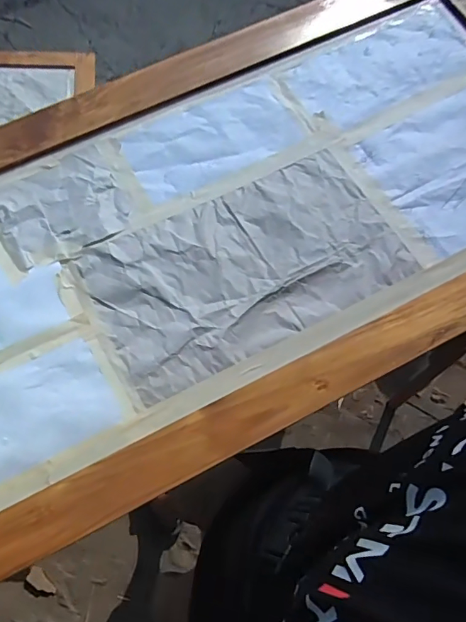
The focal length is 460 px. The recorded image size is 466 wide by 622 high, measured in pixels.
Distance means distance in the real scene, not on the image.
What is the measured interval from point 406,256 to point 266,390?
0.23m

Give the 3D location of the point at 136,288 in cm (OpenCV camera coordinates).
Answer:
(-10.9, -2.1, 50.2)

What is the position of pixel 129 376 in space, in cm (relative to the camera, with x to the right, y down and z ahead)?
(-11.1, 7.2, 46.7)

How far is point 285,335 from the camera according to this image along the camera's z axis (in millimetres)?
509

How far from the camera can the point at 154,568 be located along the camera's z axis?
122.7 cm

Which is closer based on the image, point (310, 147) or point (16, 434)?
point (16, 434)

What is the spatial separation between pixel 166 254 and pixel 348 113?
0.29 m

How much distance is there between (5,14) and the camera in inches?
78.44

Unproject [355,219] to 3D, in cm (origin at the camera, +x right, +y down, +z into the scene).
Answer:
(13.0, -9.6, 57.4)

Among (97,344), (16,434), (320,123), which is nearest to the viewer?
(16,434)

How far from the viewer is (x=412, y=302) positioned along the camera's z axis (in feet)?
1.77

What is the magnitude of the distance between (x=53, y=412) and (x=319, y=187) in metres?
0.39

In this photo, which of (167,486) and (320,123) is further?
(320,123)

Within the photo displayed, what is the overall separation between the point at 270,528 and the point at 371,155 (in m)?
0.45

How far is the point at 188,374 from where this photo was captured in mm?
477

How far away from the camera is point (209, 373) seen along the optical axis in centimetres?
48.1

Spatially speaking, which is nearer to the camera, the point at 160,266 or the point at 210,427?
the point at 210,427

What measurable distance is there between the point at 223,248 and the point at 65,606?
1144mm

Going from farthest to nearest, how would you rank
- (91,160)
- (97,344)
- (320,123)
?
(320,123) → (91,160) → (97,344)

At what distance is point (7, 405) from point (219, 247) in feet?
0.93

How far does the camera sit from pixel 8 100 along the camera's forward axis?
1.33 metres

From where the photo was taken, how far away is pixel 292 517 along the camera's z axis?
0.42m

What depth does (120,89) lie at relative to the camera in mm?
597
